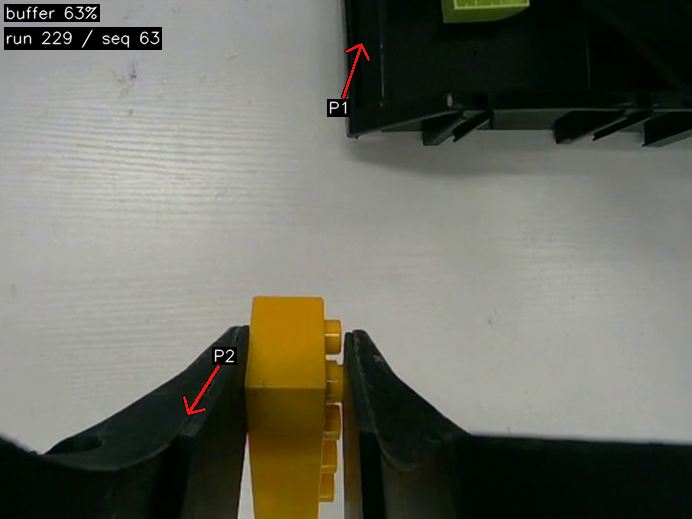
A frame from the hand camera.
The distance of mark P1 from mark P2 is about 0.267 m.
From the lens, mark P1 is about 0.309 m away.
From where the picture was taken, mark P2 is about 0.086 m away.
